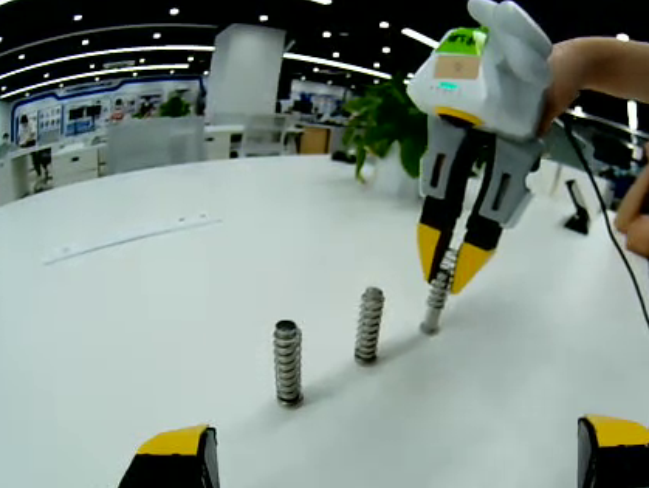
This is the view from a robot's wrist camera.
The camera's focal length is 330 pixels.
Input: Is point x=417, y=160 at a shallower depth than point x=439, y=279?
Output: no
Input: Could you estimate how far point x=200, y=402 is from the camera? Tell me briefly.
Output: Point x=200, y=402 sits about 7.3 in away.
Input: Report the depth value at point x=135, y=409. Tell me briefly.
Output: That's 6.7 in.
